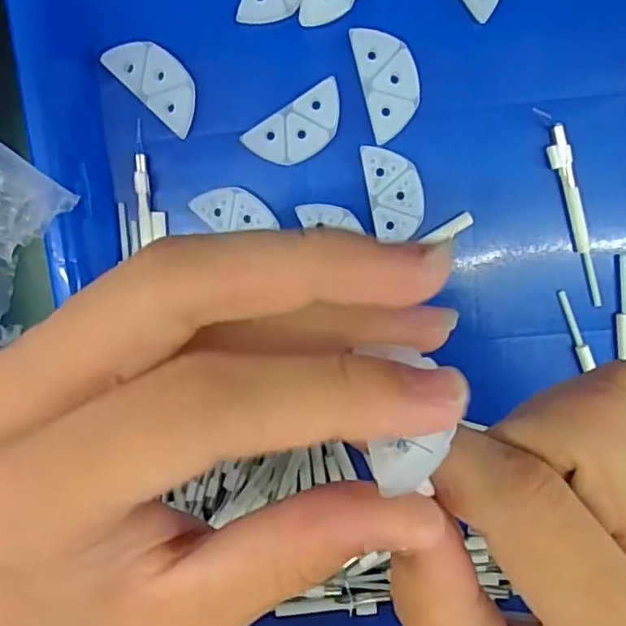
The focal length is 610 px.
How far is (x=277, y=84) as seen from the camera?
0.229m

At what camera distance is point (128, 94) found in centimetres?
22.4

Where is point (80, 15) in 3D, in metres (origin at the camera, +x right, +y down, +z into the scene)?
(-0.084, -0.107, 0.219)

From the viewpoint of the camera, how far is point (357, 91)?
222 mm

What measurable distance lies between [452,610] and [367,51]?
0.181 metres

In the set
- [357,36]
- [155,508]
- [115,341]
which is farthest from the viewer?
[357,36]

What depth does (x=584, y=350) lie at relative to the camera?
23.6cm

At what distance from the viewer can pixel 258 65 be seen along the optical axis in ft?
0.754

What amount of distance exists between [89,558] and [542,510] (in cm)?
9.1

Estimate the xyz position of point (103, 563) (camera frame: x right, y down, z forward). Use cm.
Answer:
(-4.3, 5.2, 12.6)

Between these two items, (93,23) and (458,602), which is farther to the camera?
(93,23)

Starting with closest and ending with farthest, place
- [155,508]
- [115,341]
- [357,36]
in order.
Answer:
1. [115,341]
2. [155,508]
3. [357,36]

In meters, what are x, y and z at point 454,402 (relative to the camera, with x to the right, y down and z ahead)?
(0.026, 0.016, 0.112)

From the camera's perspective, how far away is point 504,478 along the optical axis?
0.124 m

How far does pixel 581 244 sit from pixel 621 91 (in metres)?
0.058

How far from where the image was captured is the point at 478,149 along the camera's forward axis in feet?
0.772

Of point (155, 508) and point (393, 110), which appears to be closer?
point (155, 508)

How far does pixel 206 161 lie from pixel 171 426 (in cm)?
14.9

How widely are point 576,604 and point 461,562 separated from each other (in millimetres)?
24

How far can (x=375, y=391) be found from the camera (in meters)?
0.109

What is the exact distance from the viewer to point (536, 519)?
121 mm

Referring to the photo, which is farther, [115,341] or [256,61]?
[256,61]

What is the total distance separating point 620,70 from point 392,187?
9.4 centimetres
